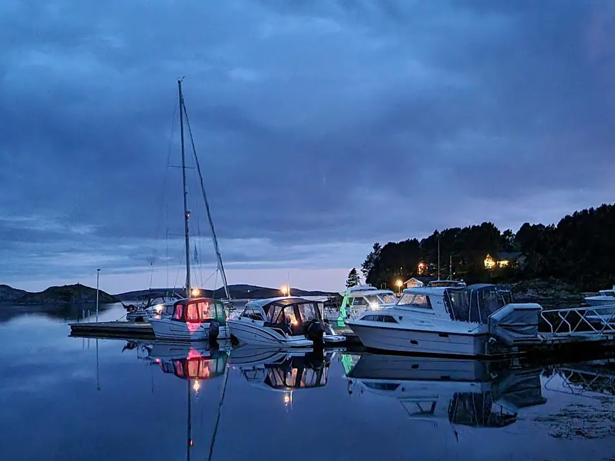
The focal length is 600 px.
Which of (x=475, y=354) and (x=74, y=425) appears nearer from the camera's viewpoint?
(x=74, y=425)

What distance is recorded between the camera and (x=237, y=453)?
34.9 ft

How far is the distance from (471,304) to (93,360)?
16.7 m

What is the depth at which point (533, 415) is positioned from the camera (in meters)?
13.1

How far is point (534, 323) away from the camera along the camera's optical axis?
74.7ft

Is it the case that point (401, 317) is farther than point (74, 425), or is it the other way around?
point (401, 317)

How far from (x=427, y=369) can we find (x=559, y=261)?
66493 mm

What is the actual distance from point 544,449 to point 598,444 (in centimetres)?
99

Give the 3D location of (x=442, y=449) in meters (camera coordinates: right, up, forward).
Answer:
(2.39, -3.89, 10.64)

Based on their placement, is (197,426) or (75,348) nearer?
(197,426)

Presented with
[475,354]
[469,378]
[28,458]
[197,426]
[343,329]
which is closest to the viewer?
[28,458]

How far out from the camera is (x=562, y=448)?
10.3 metres

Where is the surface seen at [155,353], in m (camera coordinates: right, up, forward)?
(-7.29, -5.94, 28.52)

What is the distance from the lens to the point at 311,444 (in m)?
11.2

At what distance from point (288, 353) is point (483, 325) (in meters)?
8.51

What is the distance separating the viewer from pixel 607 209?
7680 centimetres

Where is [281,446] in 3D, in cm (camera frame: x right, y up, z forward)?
(-49, -404, 1113)

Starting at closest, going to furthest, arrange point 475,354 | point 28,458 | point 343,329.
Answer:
point 28,458, point 475,354, point 343,329

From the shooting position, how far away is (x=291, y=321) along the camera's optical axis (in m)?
27.4

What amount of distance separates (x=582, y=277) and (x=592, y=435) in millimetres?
69091

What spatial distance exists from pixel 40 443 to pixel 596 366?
17.2 meters

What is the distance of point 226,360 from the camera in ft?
79.5

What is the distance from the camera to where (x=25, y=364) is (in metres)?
26.1
